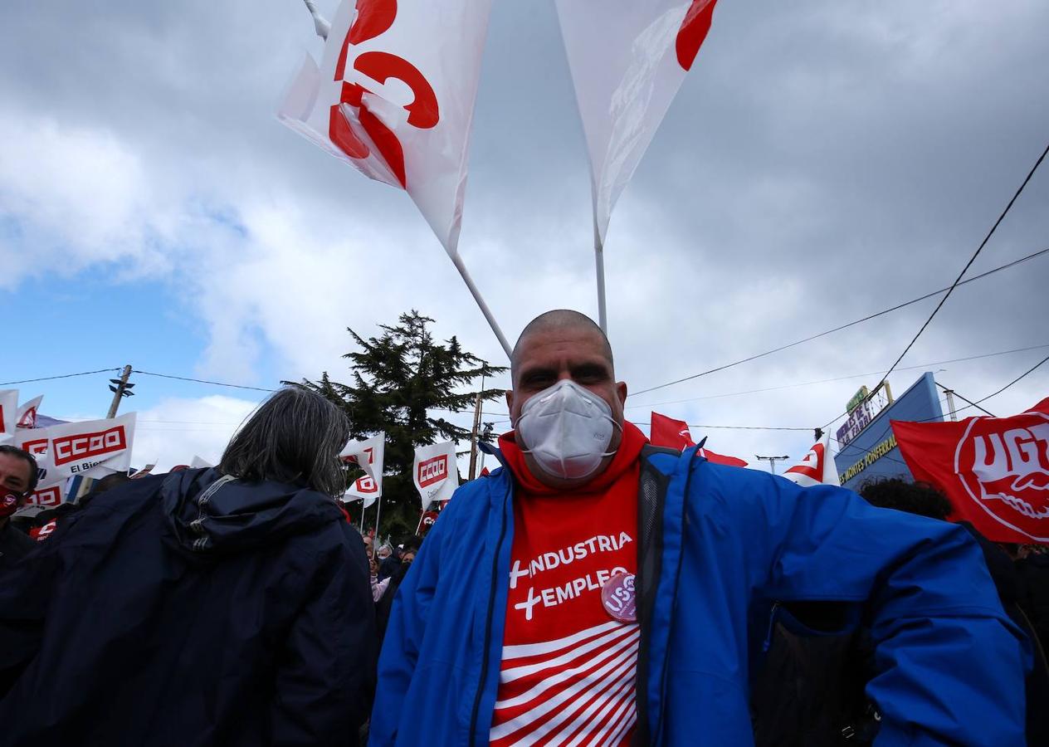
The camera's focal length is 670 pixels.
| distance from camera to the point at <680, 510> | 87 centimeters |
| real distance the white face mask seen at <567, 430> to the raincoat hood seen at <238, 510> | 50 centimeters |
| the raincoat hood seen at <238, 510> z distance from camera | 101 centimeters |
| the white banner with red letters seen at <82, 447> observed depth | 435 centimeters |
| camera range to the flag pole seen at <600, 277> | 151 centimeters |
